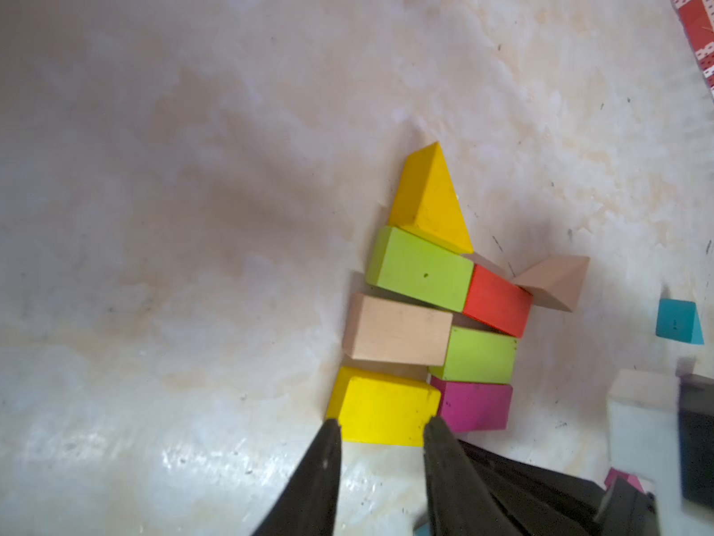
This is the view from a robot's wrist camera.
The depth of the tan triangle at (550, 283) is 18.6 cm.
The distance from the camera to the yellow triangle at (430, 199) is 14.2 cm.
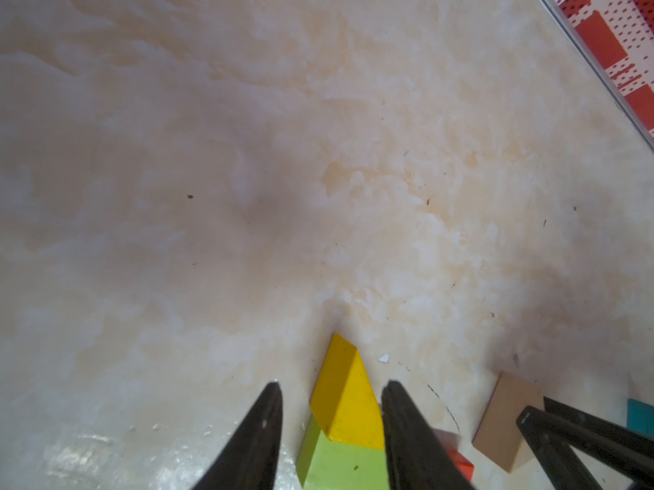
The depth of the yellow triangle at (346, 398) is 13.3 cm.
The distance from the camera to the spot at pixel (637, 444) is 16.2 cm.
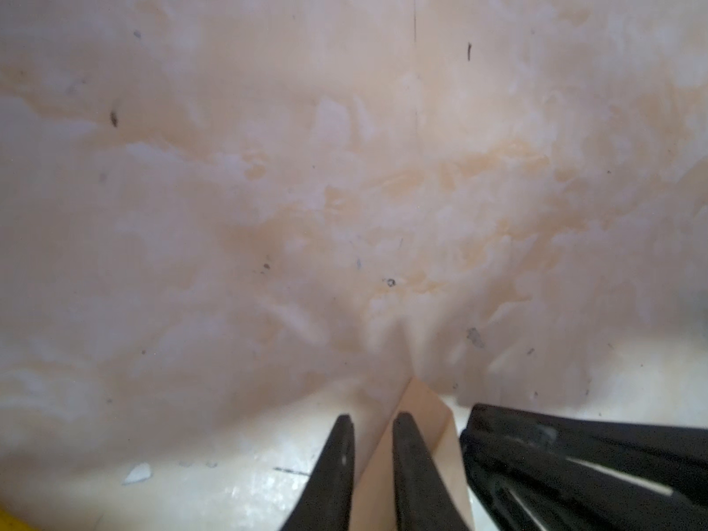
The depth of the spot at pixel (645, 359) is 15.4 cm.
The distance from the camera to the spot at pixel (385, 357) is 11.7 cm.
